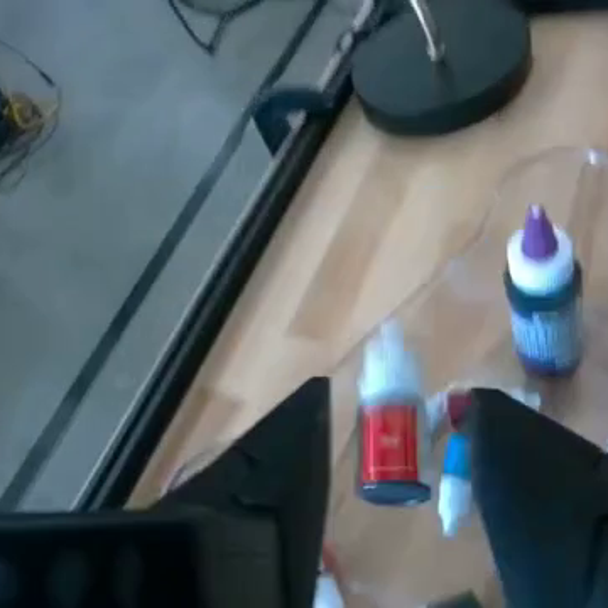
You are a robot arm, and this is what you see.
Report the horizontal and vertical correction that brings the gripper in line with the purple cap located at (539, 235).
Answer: Right by 0.067 meters / up by 0.006 meters
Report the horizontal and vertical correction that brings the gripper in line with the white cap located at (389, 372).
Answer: Left by 0.003 meters / up by 0.007 meters
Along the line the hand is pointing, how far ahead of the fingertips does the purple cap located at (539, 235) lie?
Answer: 0.130 meters
